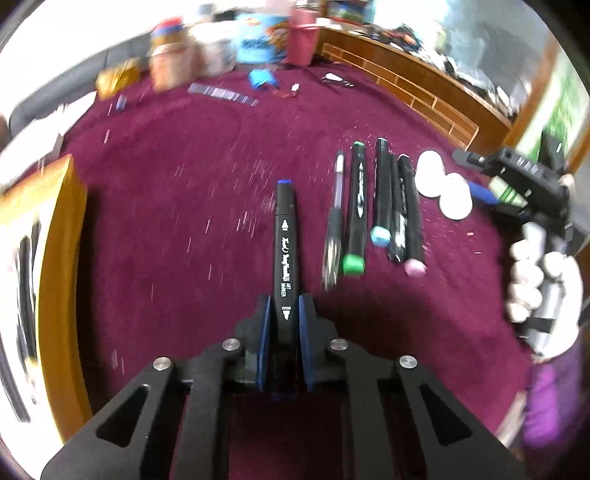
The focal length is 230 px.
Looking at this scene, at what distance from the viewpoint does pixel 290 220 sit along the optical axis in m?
0.152

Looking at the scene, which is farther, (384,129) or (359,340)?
(384,129)

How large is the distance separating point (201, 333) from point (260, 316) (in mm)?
46

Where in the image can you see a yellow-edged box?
[59, 281]

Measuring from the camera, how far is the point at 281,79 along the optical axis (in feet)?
1.055

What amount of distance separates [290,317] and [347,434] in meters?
0.077

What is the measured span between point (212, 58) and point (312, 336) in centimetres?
44.3

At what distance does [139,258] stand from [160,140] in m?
0.148

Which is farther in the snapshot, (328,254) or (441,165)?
(441,165)

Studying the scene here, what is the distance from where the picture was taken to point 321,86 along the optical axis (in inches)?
12.69

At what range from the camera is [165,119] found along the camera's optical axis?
0.231 m

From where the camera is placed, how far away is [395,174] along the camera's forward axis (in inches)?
7.72

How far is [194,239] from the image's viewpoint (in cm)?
14.9

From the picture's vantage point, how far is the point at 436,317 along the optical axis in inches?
5.32

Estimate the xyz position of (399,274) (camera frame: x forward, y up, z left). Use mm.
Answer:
(151, -22, -85)

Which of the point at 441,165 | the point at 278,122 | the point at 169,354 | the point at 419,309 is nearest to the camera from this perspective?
the point at 169,354

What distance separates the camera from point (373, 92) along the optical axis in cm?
33.1

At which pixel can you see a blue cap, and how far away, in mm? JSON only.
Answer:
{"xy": [285, 244], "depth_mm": 141}

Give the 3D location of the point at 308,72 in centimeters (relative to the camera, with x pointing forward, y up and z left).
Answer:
(35.3, 33.5, -4.8)
